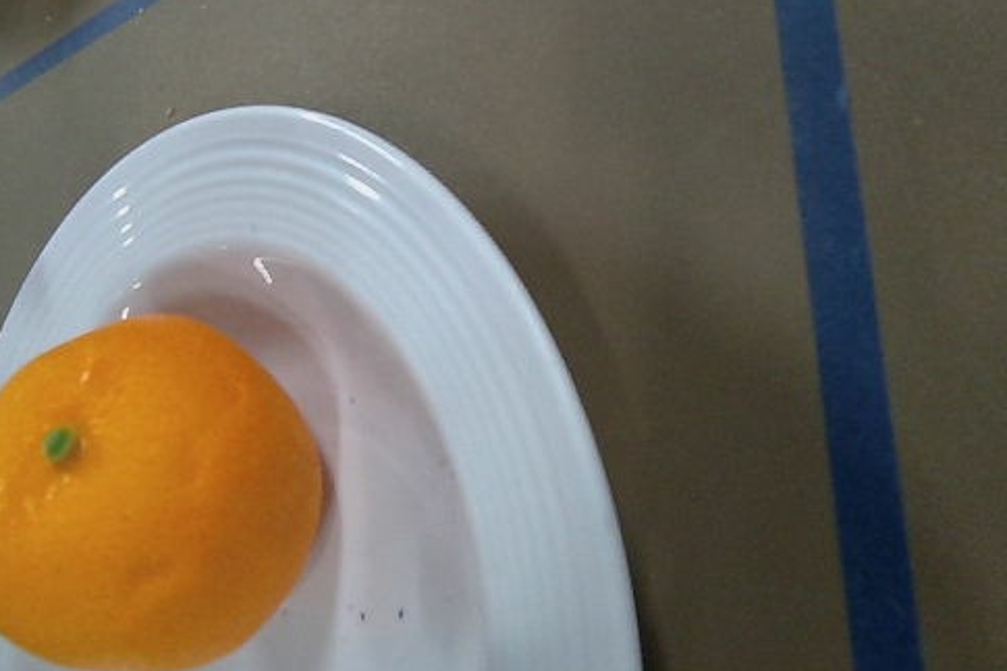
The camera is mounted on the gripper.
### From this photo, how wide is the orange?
70 millimetres

